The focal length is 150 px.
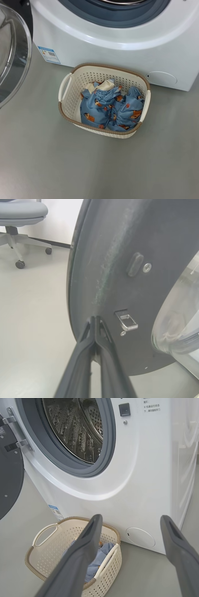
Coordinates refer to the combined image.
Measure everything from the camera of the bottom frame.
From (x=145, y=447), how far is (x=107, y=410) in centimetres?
10.7

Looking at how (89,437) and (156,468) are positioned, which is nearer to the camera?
(156,468)

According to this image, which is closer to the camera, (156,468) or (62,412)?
(156,468)

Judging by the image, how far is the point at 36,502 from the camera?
105.8 centimetres

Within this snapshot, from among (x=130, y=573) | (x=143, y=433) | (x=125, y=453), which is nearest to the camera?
(x=143, y=433)

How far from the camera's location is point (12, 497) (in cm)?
54.2

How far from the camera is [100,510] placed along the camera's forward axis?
50.3 centimetres

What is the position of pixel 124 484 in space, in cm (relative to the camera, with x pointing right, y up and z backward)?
(6.3, 3.2, -36.6)

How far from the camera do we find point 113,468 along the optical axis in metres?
0.374

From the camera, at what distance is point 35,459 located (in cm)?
55.8

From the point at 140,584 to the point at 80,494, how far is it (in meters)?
0.338

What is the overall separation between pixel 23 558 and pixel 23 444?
1.499ft

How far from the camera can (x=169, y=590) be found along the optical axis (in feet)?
1.278

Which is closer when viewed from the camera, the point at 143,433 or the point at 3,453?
the point at 143,433

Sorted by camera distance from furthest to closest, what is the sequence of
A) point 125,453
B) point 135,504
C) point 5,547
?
1. point 5,547
2. point 135,504
3. point 125,453

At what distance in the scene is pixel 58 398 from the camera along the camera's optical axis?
20.69 inches

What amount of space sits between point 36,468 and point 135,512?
1.281 feet

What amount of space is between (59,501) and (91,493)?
0.196m

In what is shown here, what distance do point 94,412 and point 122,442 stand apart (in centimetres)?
37.4

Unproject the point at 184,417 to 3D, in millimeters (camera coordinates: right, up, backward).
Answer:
(171, 165, -272)

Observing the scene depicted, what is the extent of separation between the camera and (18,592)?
55.2 centimetres

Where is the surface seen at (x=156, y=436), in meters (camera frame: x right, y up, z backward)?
(0.100, 0.108, -0.246)

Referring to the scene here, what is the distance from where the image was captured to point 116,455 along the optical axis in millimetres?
346
